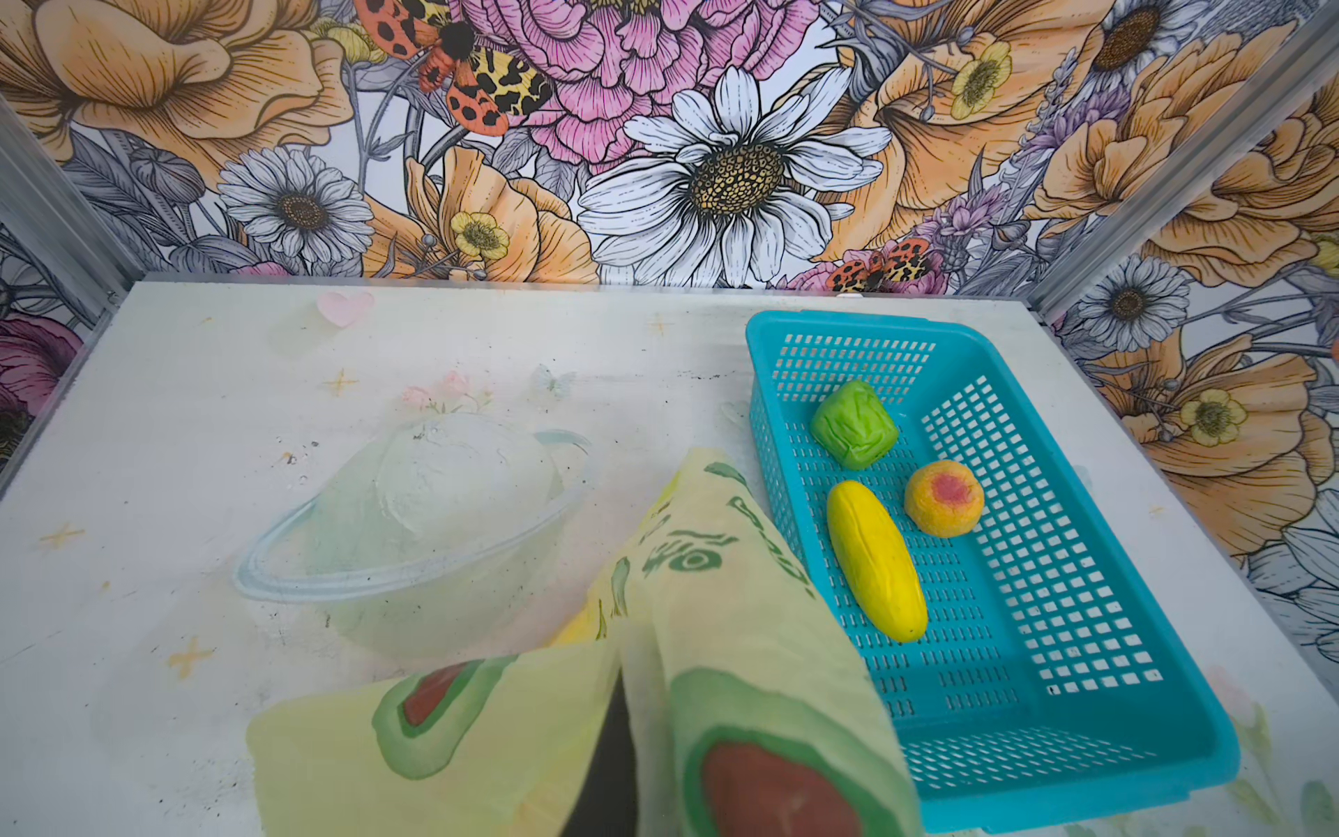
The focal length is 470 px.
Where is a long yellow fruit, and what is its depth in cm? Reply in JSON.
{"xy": [881, 577], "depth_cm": 37.4}
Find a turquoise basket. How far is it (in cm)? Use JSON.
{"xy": [1057, 713], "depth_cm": 36.9}
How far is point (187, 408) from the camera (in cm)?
40.2
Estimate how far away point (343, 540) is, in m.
0.366
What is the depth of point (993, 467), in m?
0.448
